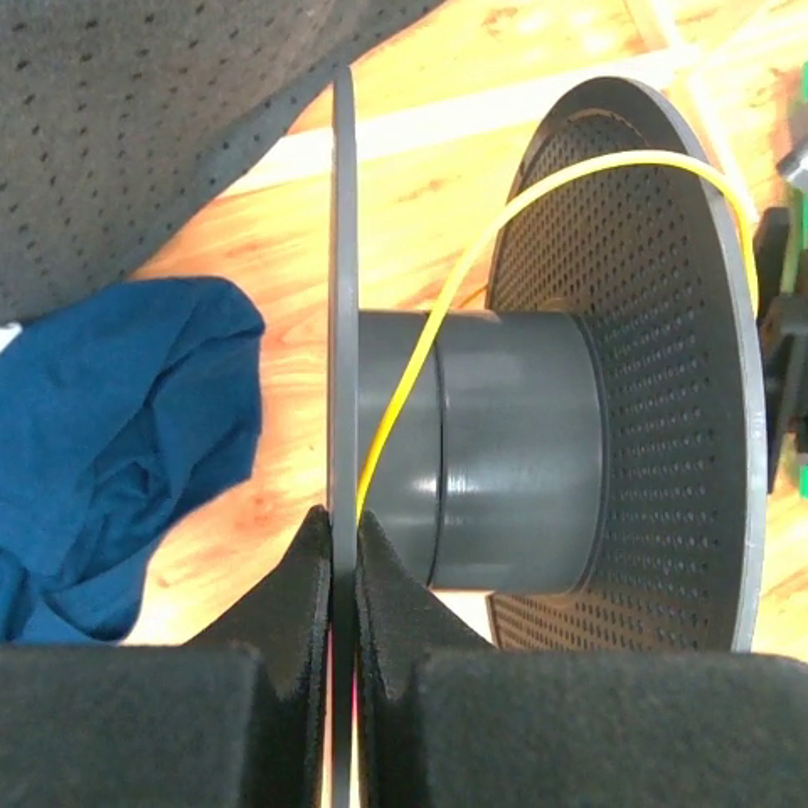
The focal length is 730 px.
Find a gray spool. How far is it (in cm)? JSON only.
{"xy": [485, 492], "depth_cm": 17.4}
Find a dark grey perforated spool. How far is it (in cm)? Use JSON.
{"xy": [615, 253], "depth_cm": 16.9}
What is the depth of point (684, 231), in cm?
14.2
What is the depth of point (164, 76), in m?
0.271
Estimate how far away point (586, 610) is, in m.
0.176
